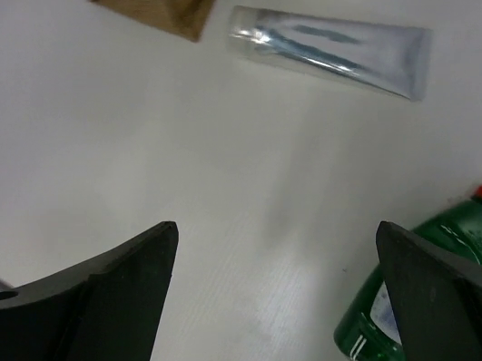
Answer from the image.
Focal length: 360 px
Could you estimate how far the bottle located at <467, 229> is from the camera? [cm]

29.5

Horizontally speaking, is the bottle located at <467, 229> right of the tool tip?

yes

